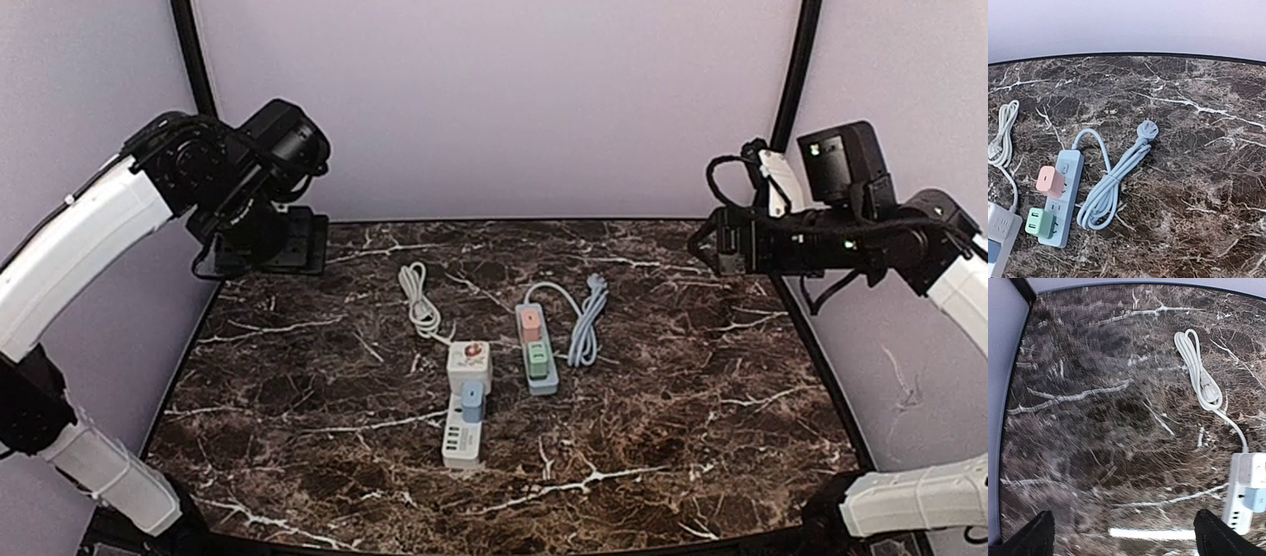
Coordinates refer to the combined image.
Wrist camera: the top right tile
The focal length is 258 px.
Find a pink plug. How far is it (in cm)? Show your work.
Location: (1052, 181)
Opposite edges: (1037, 177), (1064, 186)
Size in pixels = sqrt((1064 - 1037)^2 + (186 - 177)^2) = 28 px
Physical size ≈ 4.7 cm
Distance = focal length * physical size / size in pixels = 258 * 4.7 / 28 = 43.3 cm
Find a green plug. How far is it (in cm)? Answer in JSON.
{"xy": [1040, 222], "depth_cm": 36.7}
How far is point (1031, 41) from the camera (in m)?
0.641
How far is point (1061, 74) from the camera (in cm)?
60.7
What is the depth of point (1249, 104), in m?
0.443
